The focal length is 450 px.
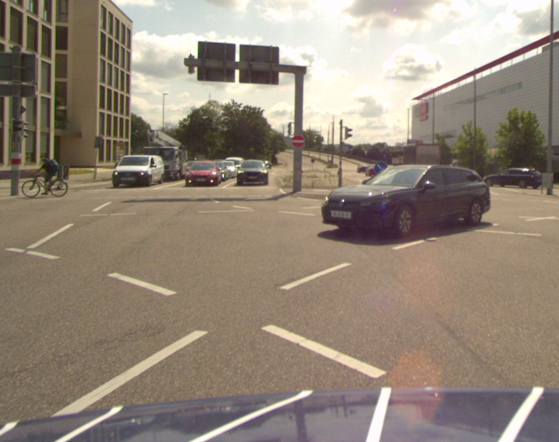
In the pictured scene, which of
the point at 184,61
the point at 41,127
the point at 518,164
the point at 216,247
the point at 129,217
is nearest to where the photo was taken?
the point at 216,247

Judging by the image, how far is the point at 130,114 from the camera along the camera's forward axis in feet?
253

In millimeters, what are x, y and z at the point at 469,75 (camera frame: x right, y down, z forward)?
(19816, -15007, 42316)

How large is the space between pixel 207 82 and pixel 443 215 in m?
14.8

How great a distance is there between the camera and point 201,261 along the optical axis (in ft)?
26.2

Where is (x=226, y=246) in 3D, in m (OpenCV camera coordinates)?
(-0.87, 0.45, 9.12)

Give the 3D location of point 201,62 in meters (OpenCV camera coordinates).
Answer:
(-3.22, -6.99, 20.42)

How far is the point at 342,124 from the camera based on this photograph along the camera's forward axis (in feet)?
67.9

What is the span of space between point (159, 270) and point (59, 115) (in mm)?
60838

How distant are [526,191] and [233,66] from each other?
719 inches

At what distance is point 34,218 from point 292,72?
11.4 metres

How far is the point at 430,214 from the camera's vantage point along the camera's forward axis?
367 inches

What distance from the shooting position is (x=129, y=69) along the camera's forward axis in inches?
2968

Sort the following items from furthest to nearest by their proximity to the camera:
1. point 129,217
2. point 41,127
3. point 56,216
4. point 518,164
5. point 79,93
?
point 79,93
point 41,127
point 518,164
point 56,216
point 129,217

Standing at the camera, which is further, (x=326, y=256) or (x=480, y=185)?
(x=480, y=185)

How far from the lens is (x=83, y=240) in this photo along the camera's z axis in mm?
10183

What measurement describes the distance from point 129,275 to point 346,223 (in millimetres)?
3695

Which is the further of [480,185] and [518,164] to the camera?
[518,164]

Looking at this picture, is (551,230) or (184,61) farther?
(184,61)

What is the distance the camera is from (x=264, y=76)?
69.5 ft

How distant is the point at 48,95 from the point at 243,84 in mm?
36647

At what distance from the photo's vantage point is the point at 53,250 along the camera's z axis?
9278 millimetres

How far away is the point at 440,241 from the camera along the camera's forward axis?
8.88m
